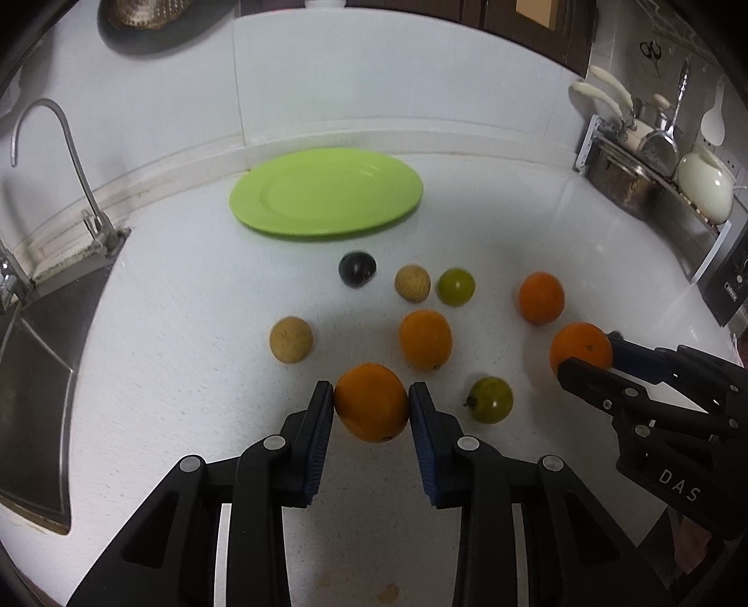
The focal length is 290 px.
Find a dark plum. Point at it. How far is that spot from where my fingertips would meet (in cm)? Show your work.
Where the fingertips would meet: at (370, 391), depth ≈ 13.1 cm
Dark plum: at (356, 270), depth ≈ 20.3 cm
Ahead = object depth - fingertip depth = 20.3 - 13.1 = 7.2 cm
Right of the fingertips ≈ -1.0 cm
Down from the fingertips ≈ -6.8 cm
Total distance = √(ahead² + right² + down²) = √(7.2² + (-1.0)² + (-6.8)²) = 10.0 cm
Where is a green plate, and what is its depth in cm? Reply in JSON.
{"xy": [326, 193], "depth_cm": 30.2}
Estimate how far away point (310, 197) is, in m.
0.29
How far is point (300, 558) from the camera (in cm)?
10.4
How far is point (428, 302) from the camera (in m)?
0.21
